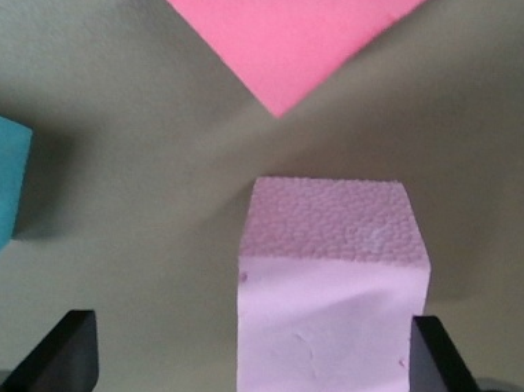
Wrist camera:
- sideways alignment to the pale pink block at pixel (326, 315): right 0.9 inches
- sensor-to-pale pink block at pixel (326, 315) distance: 6.8 inches
